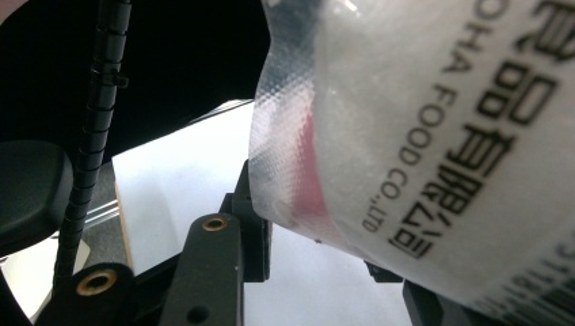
> The bag near x=419, y=136 nearer to the lens than pixel x=143, y=160?
[A] No
[B] Yes
B
> Which is nearer to the camera, would you say: pixel x=195, y=204 or pixel x=294, y=261?
[A] pixel x=195, y=204
[B] pixel x=294, y=261
B
> Please verify whether the lens is less than 500 mm from pixel x=244, y=141.
[A] No
[B] Yes
B
> Relative to the camera, is pixel x=345, y=88 nearer than pixel x=376, y=292?
[A] No
[B] Yes
B
> What depth would a depth sensor at the camera report for pixel x=128, y=215?
[A] 83 mm
[B] 174 mm
[C] 121 mm
[D] 252 mm
D
> Let me check the distance from the bag near x=419, y=136 to pixel x=345, y=88.
15 mm.
